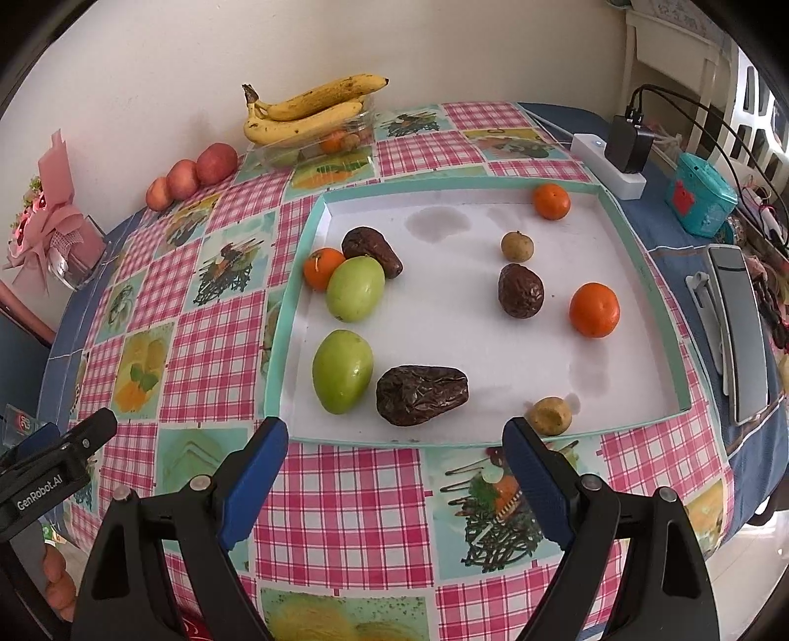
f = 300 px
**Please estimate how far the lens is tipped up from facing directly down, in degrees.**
32

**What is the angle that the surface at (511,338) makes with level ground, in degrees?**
1

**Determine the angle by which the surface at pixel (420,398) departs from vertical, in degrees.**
58

